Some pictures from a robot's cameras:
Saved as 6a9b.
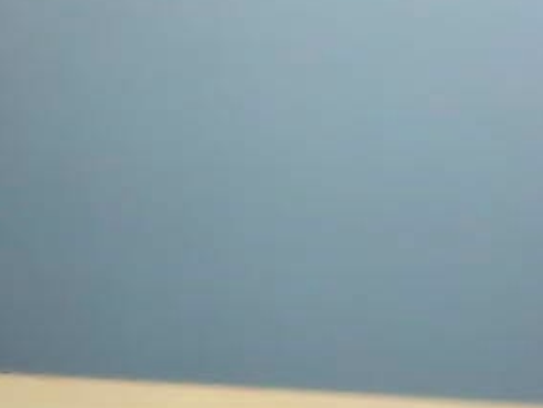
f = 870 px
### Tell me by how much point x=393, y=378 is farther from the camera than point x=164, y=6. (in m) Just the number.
0.43

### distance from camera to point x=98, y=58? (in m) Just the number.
1.72

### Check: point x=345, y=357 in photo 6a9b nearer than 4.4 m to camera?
yes

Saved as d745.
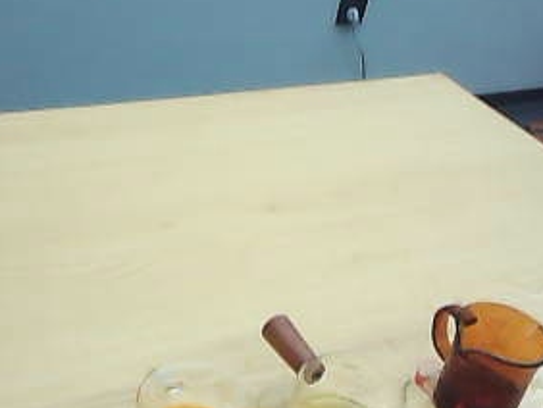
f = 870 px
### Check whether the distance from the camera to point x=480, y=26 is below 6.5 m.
yes

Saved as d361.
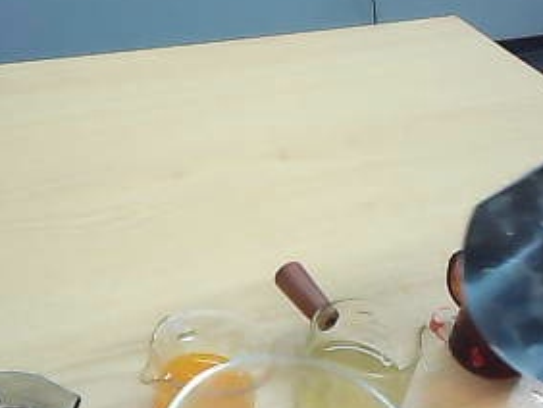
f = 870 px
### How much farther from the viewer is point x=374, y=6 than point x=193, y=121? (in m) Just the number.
1.77

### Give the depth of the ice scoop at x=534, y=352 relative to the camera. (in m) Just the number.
0.30

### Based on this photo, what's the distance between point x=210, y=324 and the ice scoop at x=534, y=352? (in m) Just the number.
0.26

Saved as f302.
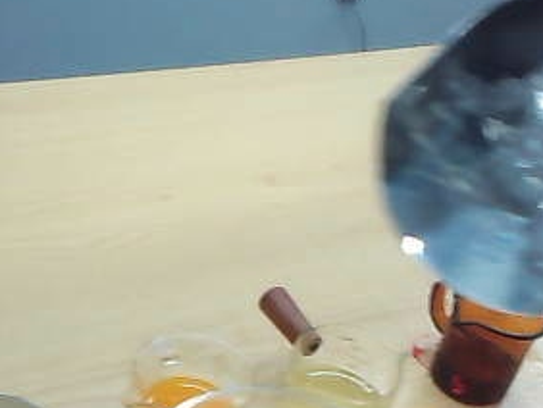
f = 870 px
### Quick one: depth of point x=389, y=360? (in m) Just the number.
0.55

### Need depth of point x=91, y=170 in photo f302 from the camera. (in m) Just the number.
0.66

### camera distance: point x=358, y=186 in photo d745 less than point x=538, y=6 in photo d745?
yes

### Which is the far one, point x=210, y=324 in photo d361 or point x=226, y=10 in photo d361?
point x=226, y=10 in photo d361

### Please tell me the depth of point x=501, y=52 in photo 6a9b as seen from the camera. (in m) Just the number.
1.94

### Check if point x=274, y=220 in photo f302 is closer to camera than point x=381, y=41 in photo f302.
yes

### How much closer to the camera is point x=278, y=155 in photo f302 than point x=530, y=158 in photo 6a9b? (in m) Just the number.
1.31

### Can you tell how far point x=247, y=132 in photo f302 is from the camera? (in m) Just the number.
0.76

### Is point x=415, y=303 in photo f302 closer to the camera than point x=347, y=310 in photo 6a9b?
yes

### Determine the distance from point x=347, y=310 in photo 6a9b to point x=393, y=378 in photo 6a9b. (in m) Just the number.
0.24

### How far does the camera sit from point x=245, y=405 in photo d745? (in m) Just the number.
0.51

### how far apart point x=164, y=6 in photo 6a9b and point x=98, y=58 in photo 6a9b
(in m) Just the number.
0.16

